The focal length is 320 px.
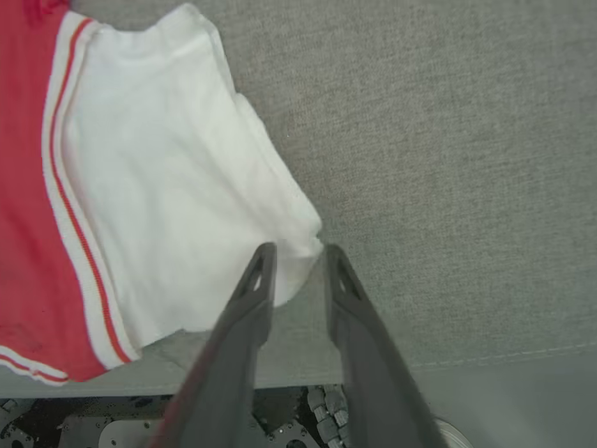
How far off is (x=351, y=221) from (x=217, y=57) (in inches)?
3.46

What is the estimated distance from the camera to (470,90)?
12.8 centimetres

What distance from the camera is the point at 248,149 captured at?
12.0cm

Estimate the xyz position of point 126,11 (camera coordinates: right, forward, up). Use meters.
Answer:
(-0.076, 0.131, 0.094)

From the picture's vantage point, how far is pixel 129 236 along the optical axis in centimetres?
13.6

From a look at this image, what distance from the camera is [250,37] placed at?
0.130m

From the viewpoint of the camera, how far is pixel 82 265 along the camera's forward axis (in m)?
0.138

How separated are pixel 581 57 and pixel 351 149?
9.9 cm

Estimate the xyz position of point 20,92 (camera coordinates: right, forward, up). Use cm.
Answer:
(-12.3, 12.9, 5.8)

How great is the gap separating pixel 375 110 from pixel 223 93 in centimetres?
6.2

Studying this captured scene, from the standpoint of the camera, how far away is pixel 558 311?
0.146 m

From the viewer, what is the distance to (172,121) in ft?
0.400

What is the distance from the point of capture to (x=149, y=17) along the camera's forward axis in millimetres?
131

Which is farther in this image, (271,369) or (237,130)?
(271,369)

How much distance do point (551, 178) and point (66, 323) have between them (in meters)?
0.231

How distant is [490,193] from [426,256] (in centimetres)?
3.8

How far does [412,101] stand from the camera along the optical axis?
0.130 metres

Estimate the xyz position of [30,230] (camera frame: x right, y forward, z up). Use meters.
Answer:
(-0.127, 0.140, -0.003)

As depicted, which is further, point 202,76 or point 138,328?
point 138,328

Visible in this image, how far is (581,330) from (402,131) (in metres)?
0.128
